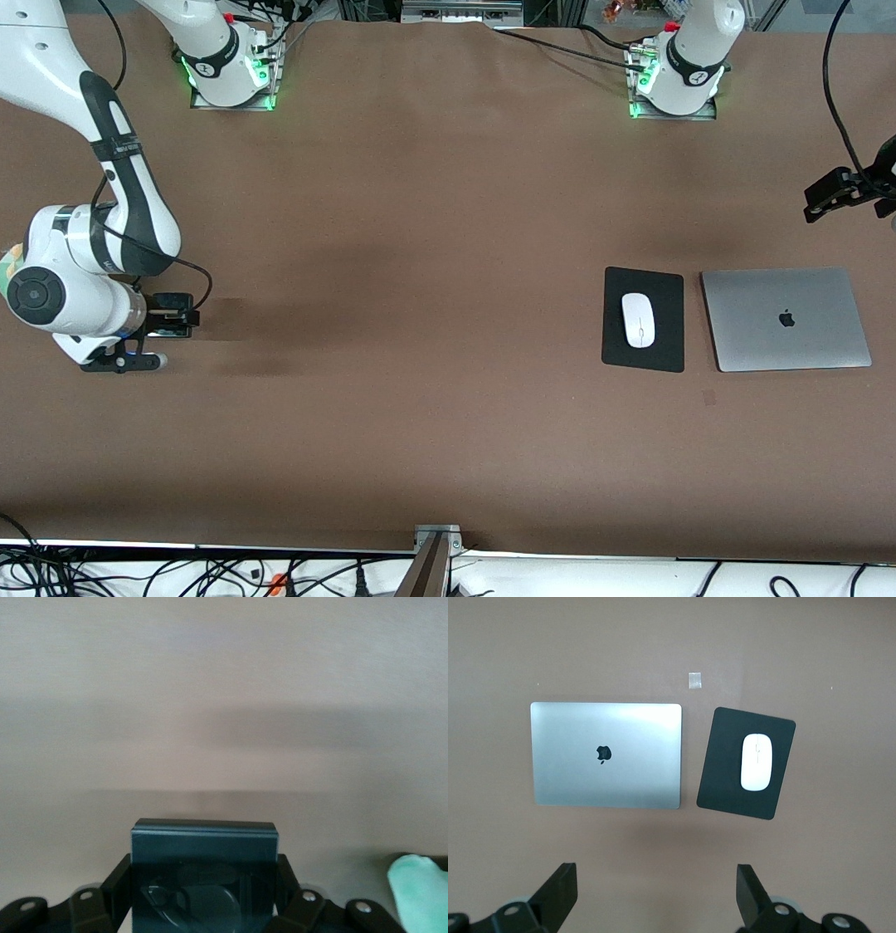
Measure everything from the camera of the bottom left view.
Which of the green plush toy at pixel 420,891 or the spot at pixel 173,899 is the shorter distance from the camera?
the spot at pixel 173,899
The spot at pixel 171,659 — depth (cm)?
18.5 centimeters
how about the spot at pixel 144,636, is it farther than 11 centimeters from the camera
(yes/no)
yes
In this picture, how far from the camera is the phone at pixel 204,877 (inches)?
5.1 inches
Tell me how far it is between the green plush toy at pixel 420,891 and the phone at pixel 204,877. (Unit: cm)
19.3 centimeters
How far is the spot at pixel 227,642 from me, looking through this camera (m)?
0.184 meters
